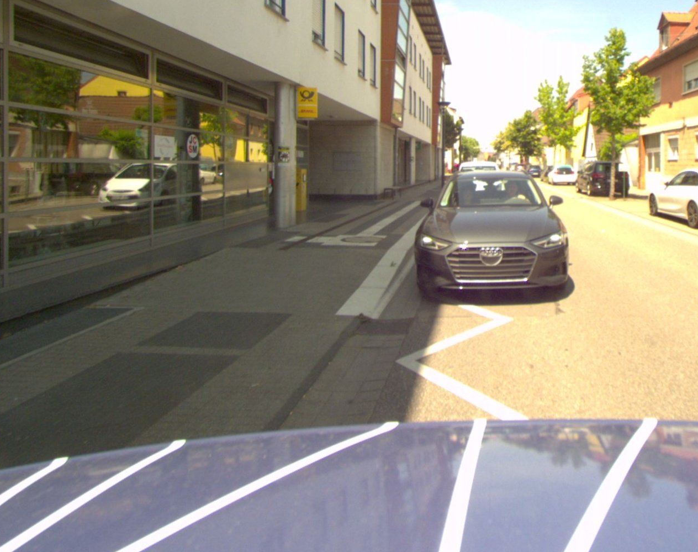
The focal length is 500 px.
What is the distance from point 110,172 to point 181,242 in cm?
215

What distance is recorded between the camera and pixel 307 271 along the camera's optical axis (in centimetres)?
770

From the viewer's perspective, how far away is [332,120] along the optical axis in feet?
57.8

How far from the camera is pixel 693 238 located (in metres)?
9.66

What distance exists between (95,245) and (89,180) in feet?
9.88

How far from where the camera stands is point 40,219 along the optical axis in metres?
7.22

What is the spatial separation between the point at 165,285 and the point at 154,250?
1669mm

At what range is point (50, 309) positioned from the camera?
6080 millimetres

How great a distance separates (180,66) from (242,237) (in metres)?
3.57

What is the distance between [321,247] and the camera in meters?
9.38

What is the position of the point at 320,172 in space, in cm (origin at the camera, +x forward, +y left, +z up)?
(1953, 99, 389)

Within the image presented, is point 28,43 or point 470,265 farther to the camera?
point 28,43

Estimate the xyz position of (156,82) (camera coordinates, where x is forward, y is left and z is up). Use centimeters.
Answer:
(872, 301, 314)

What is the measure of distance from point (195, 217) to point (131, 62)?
403cm

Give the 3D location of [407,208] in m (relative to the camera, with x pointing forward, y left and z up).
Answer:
(16.49, -1.96, 2.15)

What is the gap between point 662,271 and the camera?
692 centimetres

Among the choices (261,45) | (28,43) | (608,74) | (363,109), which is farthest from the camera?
(608,74)

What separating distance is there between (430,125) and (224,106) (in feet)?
88.7

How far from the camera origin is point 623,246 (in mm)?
9106

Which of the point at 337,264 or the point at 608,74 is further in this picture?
the point at 608,74

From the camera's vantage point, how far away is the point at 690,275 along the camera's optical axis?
6.59 meters

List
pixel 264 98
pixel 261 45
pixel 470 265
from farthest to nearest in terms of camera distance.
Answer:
1. pixel 264 98
2. pixel 261 45
3. pixel 470 265

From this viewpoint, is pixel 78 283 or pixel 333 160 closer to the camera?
pixel 78 283
